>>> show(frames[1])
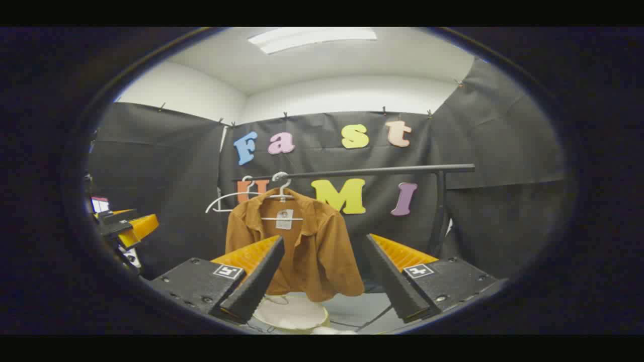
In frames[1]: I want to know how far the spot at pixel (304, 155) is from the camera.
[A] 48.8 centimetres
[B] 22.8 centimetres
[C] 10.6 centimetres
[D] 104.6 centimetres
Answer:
[D]
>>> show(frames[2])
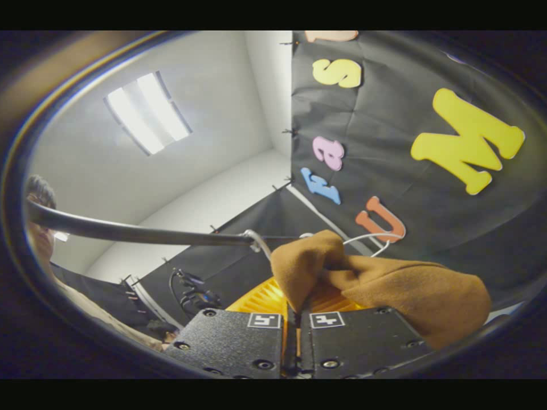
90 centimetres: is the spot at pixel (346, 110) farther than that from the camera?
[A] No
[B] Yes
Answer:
[A]
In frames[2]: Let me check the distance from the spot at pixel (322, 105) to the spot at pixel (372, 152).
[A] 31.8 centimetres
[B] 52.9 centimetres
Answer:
[A]
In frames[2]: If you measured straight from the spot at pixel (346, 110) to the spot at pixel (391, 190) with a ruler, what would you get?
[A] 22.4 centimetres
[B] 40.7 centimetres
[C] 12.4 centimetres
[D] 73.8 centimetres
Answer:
[B]
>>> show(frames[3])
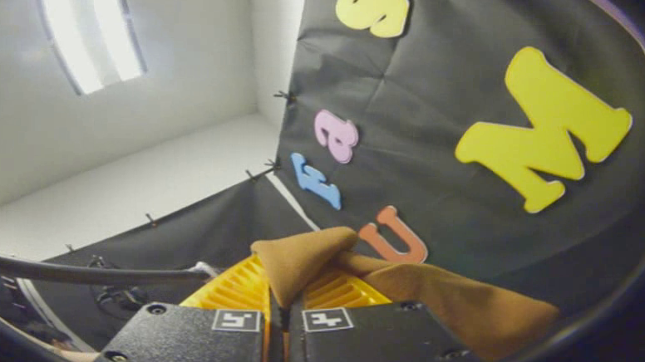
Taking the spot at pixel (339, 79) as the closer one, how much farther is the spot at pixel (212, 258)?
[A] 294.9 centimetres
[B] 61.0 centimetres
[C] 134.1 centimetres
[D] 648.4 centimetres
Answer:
[B]
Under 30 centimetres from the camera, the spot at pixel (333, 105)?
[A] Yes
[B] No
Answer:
[B]
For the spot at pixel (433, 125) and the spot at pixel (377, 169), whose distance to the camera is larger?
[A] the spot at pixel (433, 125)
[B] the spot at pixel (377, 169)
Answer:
[B]
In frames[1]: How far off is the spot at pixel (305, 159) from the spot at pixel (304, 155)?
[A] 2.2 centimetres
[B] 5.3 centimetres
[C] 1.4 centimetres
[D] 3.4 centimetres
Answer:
[D]
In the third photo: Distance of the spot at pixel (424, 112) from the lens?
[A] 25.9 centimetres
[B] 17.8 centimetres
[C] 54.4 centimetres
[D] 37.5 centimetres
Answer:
[C]
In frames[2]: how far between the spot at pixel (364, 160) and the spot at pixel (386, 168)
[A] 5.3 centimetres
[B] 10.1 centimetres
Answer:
[B]
